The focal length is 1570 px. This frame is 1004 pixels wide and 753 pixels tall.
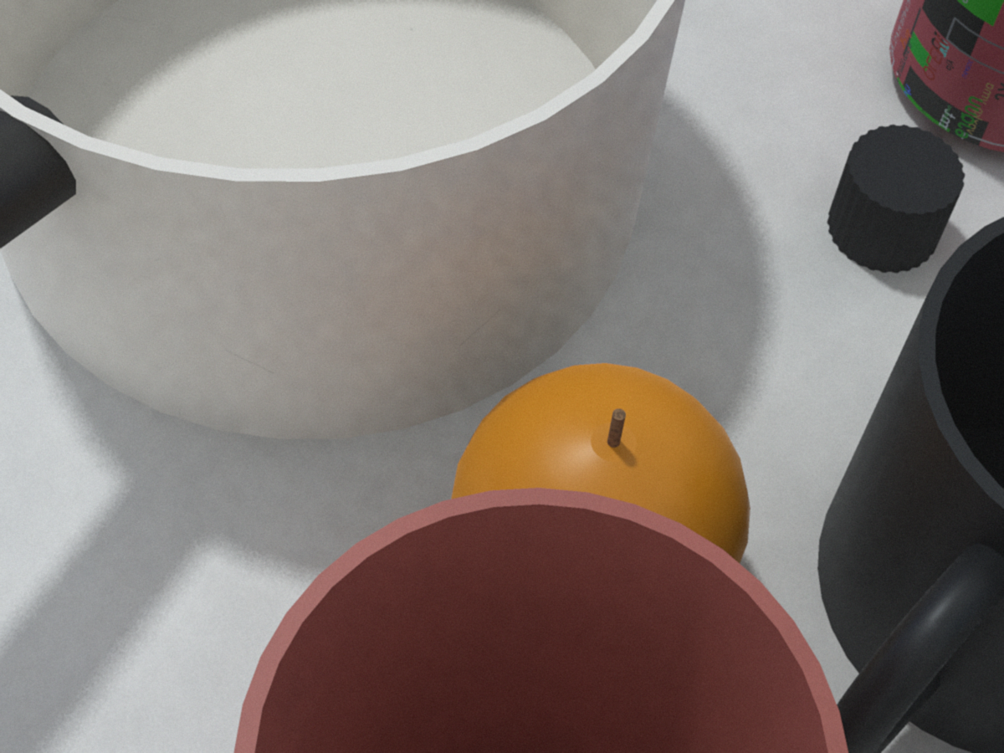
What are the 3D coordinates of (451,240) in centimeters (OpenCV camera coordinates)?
(-1.0, -2.7, 30.9)

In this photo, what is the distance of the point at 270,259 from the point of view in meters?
0.302

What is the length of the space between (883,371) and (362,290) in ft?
0.452

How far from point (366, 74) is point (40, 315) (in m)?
0.110

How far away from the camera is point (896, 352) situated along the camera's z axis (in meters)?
0.383

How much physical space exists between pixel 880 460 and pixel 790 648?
0.241ft

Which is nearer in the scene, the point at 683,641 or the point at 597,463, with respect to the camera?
the point at 683,641

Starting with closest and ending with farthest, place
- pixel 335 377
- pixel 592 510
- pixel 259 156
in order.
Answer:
pixel 592 510, pixel 335 377, pixel 259 156

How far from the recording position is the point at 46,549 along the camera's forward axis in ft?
1.132

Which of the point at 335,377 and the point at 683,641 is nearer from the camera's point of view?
the point at 683,641

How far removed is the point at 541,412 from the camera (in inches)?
12.09

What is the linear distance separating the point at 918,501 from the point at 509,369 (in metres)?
0.111

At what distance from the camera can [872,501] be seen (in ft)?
1.010

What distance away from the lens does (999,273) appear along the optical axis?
31.1 centimetres

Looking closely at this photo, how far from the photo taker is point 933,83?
409mm

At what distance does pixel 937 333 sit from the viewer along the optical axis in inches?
12.44

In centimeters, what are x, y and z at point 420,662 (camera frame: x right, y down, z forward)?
(-1.4, 5.0, 27.7)

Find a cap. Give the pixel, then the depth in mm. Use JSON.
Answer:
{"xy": [894, 197], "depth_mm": 379}
